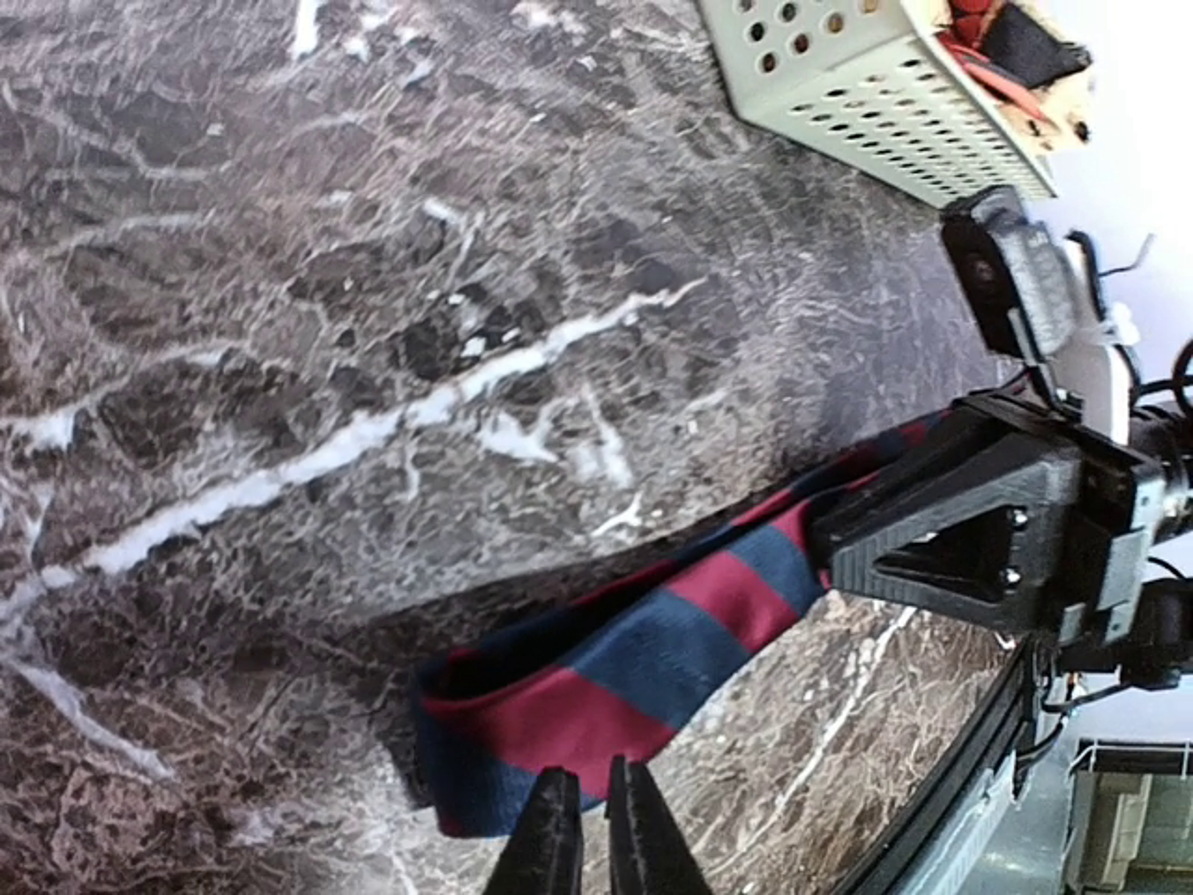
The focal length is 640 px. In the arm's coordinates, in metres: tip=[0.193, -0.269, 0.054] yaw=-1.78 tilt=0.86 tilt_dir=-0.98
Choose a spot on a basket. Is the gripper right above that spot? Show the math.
Basket: at (854, 79)
Where the gripper would land: (510, 752)
Gap right in the picture: about 0.112 m
Gap up in the picture: about 0.193 m
Picture right, in the arm's axes = (cos(yaw), sin(yaw)) = (cos(-1.78), sin(-1.78)) = (-0.208, -0.978)
Picture up, in the arm's axes = (-sin(yaw), cos(yaw)) = (0.978, -0.208)
Move = gap right * picture right + gap up * picture up = 0.112 * (-0.208, -0.978) + 0.193 * (0.978, -0.208) = (0.165, -0.150) m
Target = tip + move = (0.193, -0.269) + (0.165, -0.150) = (0.358, -0.419) m
Distance to move = sqrt(0.165^2 + (-0.150)^2) = 0.223 m
Lined up (within 0.02 m)? 0.223 >= 0.02, so no
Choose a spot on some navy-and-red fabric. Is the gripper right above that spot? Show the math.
Navy-and-red fabric: at (599, 679)
Where the gripper would land: (510, 752)
Gap right in the picture: about 0.022 m
Gap up in the picture: about 0.012 m
Picture right, in the arm's axes = (cos(yaw), sin(yaw)) = (cos(-1.78), sin(-1.78)) = (-0.208, -0.978)
Picture up, in the arm's axes = (-sin(yaw), cos(yaw)) = (0.978, -0.208)
Move = gap right * picture right + gap up * picture up = 0.022 * (-0.208, -0.978) + 0.012 * (0.978, -0.208) = (0.007, -0.024) m
Target = tip + move = (0.193, -0.269) + (0.007, -0.024) = (0.200, -0.293) m
Distance to move = sqrt(0.007^2 + (-0.024)^2) = 0.025 m
Lined up (within 0.02 m)? 0.025 >= 0.02, so no
